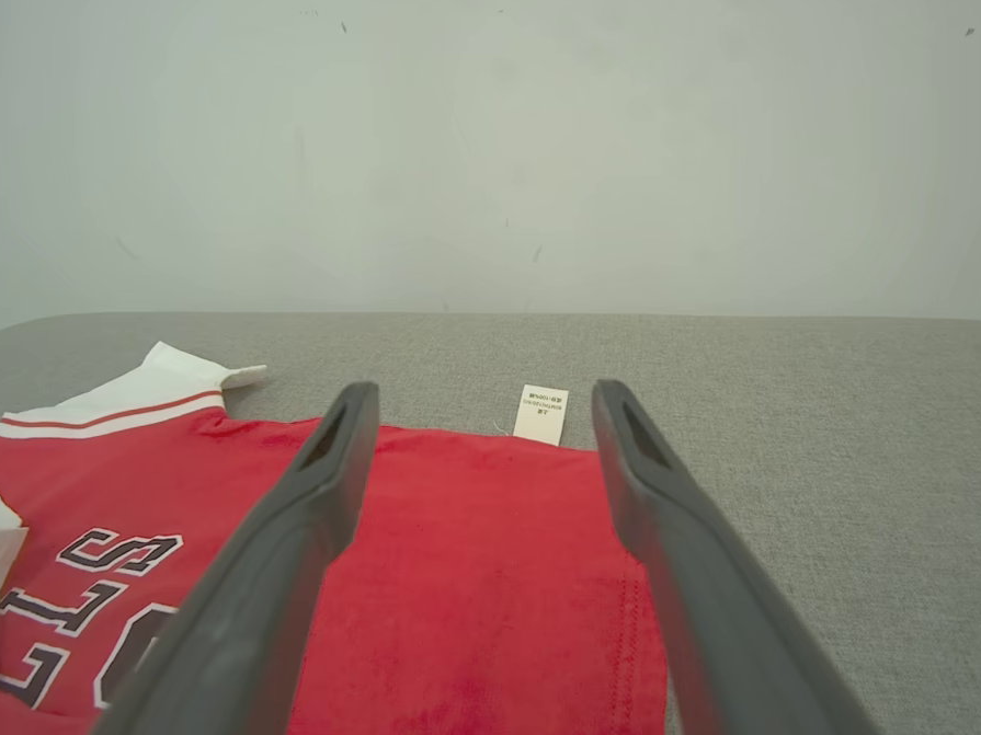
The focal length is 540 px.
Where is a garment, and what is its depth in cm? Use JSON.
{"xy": [485, 629], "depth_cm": 20.7}
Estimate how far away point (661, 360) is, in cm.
37.0
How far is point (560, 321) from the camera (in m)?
0.444
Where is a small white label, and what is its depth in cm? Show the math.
Location: (543, 402)
Opposite edges: (536, 439), (546, 388)
Apparent span = √((546 − 536)² + (439 − 388)²) = 52 px
Actual span ≈ 2.9 cm
Distance from the camera = focal length × actual span / apparent span = 540 × 2.9 / 52 = 30.1 cm
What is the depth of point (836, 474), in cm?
26.5
